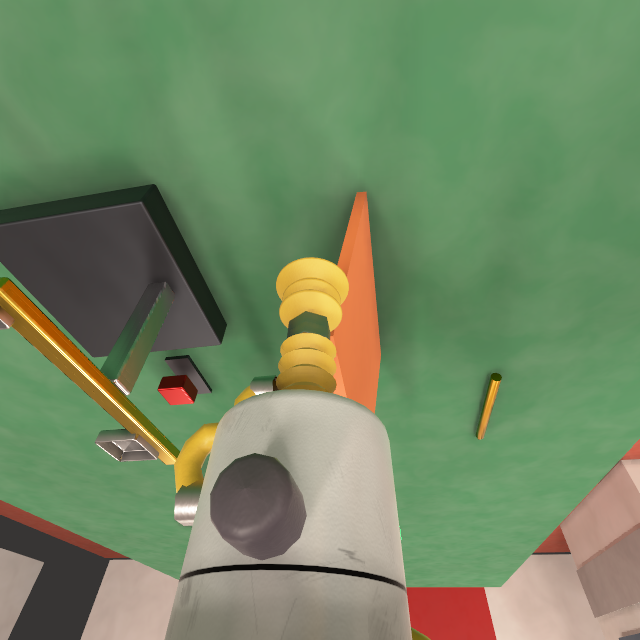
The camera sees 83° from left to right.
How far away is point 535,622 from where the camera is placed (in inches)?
141.61

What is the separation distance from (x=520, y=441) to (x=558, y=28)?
431 mm

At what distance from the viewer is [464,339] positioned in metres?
0.325

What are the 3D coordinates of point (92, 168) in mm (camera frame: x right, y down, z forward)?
(-140, -93, 224)

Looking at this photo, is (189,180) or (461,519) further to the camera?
(461,519)

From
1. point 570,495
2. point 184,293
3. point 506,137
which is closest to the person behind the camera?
point 506,137

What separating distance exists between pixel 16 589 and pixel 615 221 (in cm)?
678.0

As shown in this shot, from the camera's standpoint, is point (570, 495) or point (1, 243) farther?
point (570, 495)

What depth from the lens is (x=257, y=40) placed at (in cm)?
17.7

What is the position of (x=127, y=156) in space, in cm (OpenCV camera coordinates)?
(-11.6, -9.8, 21.8)

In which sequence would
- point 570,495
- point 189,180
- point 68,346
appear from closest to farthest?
point 68,346, point 189,180, point 570,495

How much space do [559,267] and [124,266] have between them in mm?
310

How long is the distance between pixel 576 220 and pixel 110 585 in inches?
239.30

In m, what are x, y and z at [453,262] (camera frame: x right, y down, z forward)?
(0.098, -0.042, 0.266)

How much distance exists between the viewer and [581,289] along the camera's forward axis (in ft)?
0.922

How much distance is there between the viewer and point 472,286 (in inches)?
11.09

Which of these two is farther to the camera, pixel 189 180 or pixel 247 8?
pixel 189 180

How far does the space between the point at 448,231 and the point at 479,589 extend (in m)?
2.275

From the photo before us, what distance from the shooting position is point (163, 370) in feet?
1.213

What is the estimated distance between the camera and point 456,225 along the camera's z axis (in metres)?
0.245

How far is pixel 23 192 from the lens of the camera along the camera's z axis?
236mm

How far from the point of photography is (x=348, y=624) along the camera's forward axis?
0.048m

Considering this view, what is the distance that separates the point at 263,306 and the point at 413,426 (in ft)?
0.825
